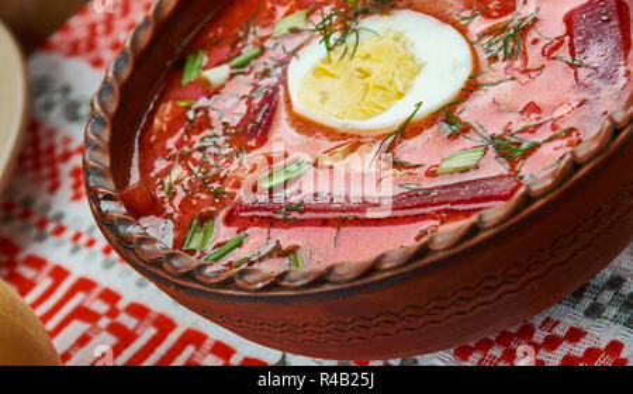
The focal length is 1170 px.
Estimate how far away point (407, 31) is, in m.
0.337
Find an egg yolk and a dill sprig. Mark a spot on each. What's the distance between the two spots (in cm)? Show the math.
Egg yolk: pixel (362, 78), depth ≈ 32.8 cm
Dill sprig: pixel (512, 142), depth ≈ 28.9 cm
Difference across the image ≈ 4.1 cm
Depth difference = 32.8 − 28.9 = 3.9 cm
Total distance = √(difference across the image² + depth difference²) = √(4.1² + 3.9²) = 5.7 cm
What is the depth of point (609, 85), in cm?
29.1
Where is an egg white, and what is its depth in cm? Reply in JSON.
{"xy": [425, 85], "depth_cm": 31.8}
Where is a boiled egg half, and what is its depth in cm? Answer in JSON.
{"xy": [380, 73], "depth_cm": 32.5}
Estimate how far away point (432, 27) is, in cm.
33.3
